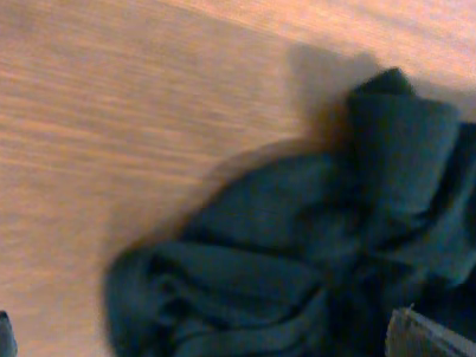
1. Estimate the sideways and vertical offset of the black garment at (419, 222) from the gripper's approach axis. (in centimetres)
right 12.4 cm and down 3.8 cm
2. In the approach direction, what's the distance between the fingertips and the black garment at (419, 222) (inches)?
4.7 in
